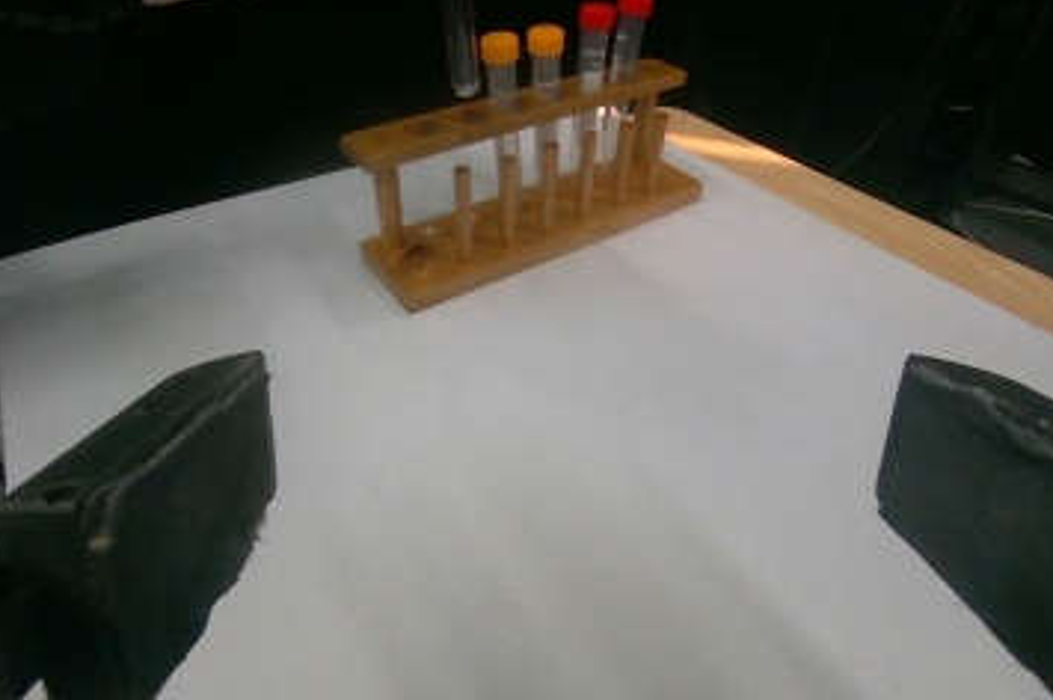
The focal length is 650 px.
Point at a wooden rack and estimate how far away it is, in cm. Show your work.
Pixel: (434, 259)
Edges: (509, 112), (548, 258)
Apparent size = √((548 − 509)² + (258 − 112)²) = 151 px
Real size ≈ 9.1 cm
Distance from the camera = focal length × real size ÷ apparent size = 650 × 9.1 ÷ 151 = 39.2 cm
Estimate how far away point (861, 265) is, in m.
0.411
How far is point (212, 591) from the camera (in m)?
0.073
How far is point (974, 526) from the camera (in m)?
0.074
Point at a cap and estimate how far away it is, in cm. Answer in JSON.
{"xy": [547, 40], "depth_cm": 37.2}
